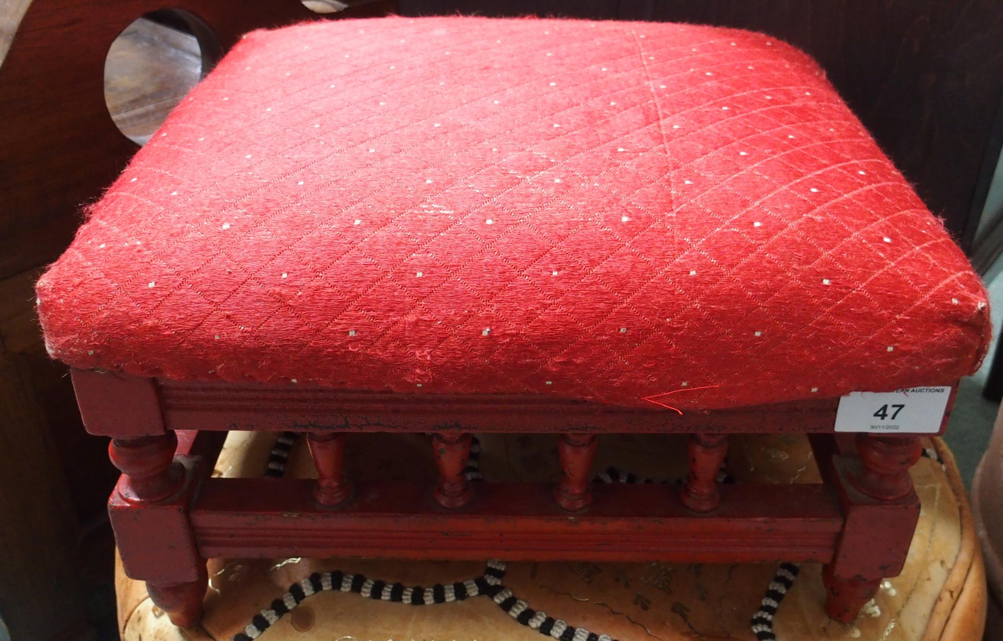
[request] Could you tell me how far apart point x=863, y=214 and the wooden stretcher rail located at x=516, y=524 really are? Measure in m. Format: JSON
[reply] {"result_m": 0.20}
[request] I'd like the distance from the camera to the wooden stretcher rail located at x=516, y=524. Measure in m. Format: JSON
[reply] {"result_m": 0.59}
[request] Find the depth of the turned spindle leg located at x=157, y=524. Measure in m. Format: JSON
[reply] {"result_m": 0.58}
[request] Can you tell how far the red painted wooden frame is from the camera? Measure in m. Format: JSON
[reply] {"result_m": 0.59}
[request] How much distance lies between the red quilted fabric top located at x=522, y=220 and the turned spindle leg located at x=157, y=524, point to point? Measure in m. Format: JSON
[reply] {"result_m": 0.21}
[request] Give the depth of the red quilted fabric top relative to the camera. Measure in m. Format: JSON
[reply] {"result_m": 0.53}
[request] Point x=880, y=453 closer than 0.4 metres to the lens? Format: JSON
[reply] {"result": false}
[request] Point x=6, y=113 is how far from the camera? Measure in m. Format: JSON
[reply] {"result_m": 0.64}
